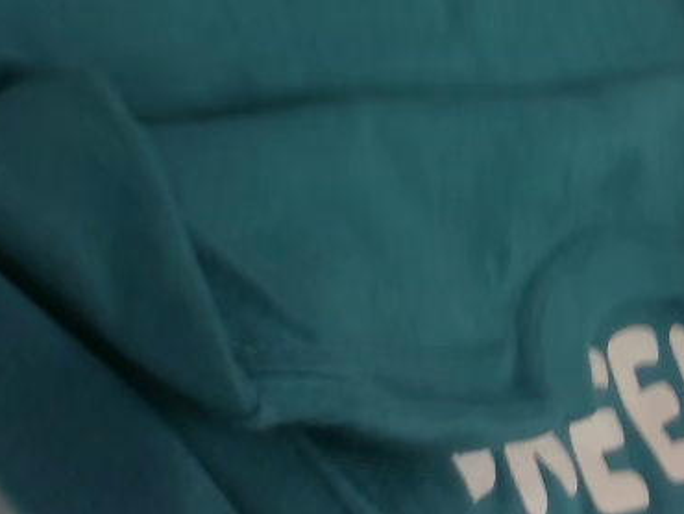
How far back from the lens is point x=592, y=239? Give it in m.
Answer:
0.405 m
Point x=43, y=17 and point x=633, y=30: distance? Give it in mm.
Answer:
301 mm
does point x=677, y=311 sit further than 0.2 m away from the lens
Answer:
yes
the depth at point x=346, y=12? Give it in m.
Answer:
0.340 m
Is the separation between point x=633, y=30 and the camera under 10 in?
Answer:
no
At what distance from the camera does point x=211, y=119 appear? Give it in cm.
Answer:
28.3 cm
